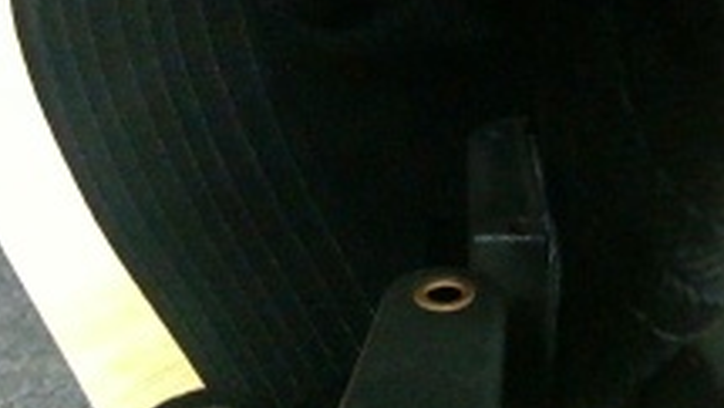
1. Relative to the camera, is pixel (42, 386) farther off than pixel (479, 375)? (yes/no)
Yes
2. What distance separates pixel (540, 375) from the camera?
3.3 in
3. Compare the depth of pixel (28, 190) and pixel (715, 386); which is closer to the camera?
Pixel (715, 386)
4. I'm trying to figure out if pixel (533, 237) or pixel (75, 237) is closer to the camera. Which?
Pixel (533, 237)
5. How distant is pixel (75, 237) from pixel (540, 375)?
9.1 in
